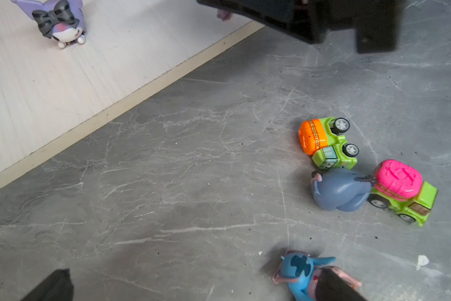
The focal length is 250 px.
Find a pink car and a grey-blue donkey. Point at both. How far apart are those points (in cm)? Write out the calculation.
Pink car: pixel (399, 187), depth ≈ 19.7 cm
Grey-blue donkey: pixel (341, 192), depth ≈ 19.7 cm
Difference across the image ≈ 4.5 cm
Depth difference = 19.7 - 19.7 = 0.0 cm
Total distance = sqrt(difference across the image^2 + depth difference^2) = sqrt(4.5^2 + 0.0^2) = 4.5 cm
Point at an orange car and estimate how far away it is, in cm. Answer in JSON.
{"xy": [327, 141], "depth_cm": 22.5}
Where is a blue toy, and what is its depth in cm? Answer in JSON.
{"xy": [302, 274], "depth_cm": 18.0}
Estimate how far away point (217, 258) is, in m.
0.212
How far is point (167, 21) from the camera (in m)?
0.243
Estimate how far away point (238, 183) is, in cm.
23.8
